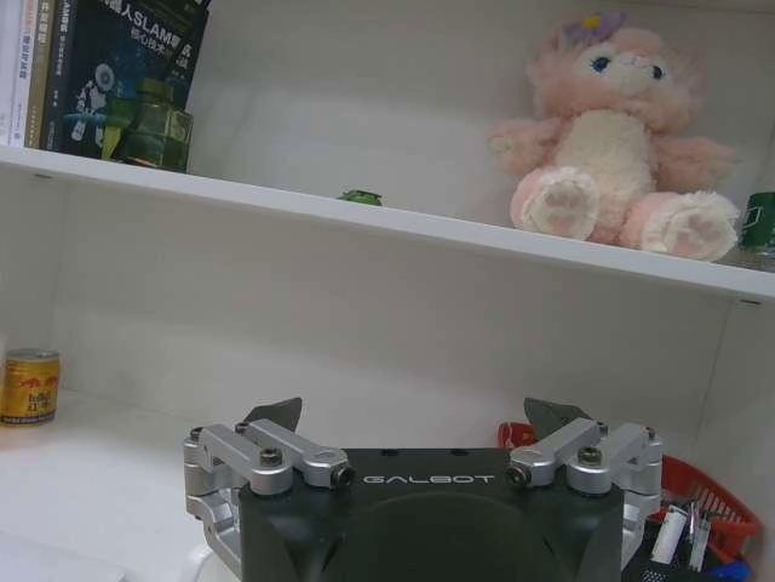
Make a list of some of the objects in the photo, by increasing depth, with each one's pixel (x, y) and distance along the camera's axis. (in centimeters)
- white marker: [666, 543], 41.2 cm
- red plastic basket: [733, 524], 44.5 cm
- pink plush toy: [603, 160], 47.6 cm
- small green object: [363, 197], 52.0 cm
- brown book: [42, 40], 52.3 cm
- white book: [28, 28], 52.5 cm
- dark blue book: [102, 50], 55.5 cm
- green glass bottle: [148, 130], 57.6 cm
- yellow can: [30, 386], 60.5 cm

